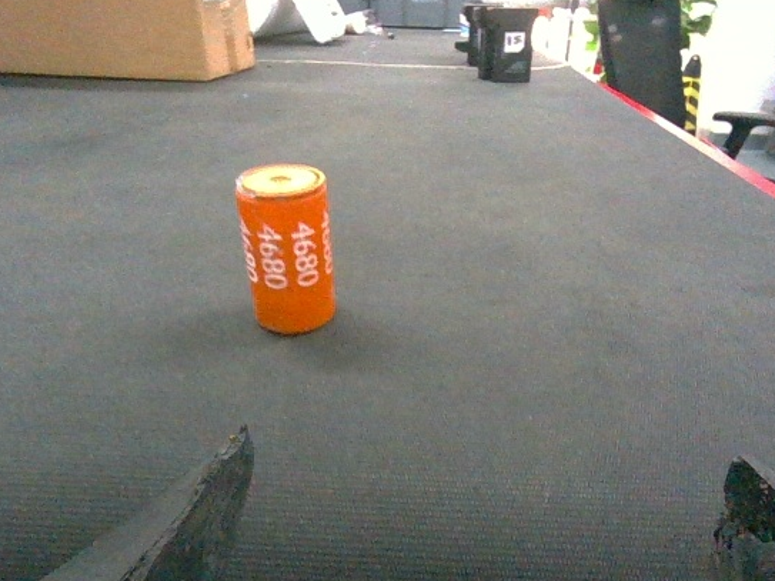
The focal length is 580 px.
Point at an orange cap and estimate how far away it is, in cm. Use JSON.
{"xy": [286, 251], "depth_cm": 29.3}
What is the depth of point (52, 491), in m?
0.23
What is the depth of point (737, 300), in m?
0.37
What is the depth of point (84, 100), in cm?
92.0
